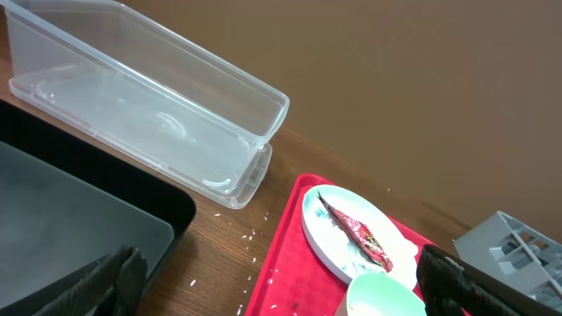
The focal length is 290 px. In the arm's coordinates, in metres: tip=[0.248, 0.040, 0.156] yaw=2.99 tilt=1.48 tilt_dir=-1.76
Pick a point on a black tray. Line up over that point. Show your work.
Black tray: pixel (84, 204)
Spot straight below the gripper: below the picture
Gap right in the picture: about -0.119 m
Gap up in the picture: about 0.136 m
Picture right, in the arm's axes = (cos(yaw), sin(yaw)) = (cos(2.99), sin(2.99)) = (-0.989, 0.151)
Picture up, in the arm's axes = (-sin(yaw), cos(yaw)) = (-0.151, -0.989)
Move = gap right * picture right + gap up * picture up = -0.119 * (-0.989, 0.151) + 0.136 * (-0.151, -0.989) = (0.097, -0.152) m
New position = tip + move = (0.248, 0.040) + (0.097, -0.152) = (0.345, -0.112) m
Distance to move = sqrt(0.097^2 + (-0.152)^2) = 0.180 m
Lined up before moving (within 0.02 m)? 0.180 >= 0.02, so no
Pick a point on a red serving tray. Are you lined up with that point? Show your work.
Red serving tray: pixel (299, 290)
Spot straight below the gripper: below the picture
Gap right in the picture: about 0.106 m
Gap up in the picture: about 0.119 m
Picture right, in the arm's axes = (cos(yaw), sin(yaw)) = (cos(2.99), sin(2.99)) = (-0.989, 0.151)
Picture up, in the arm's axes = (-sin(yaw), cos(yaw)) = (-0.151, -0.989)
Move = gap right * picture right + gap up * picture up = 0.106 * (-0.989, 0.151) + 0.119 * (-0.151, -0.989) = (-0.123, -0.102) m
New position = tip + move = (0.248, 0.040) + (-0.123, -0.102) = (0.125, -0.062) m
Distance to move = sqrt((-0.123)^2 + (-0.102)^2) = 0.160 m
Lined up (within 0.02 m)? 0.160 >= 0.02, so no
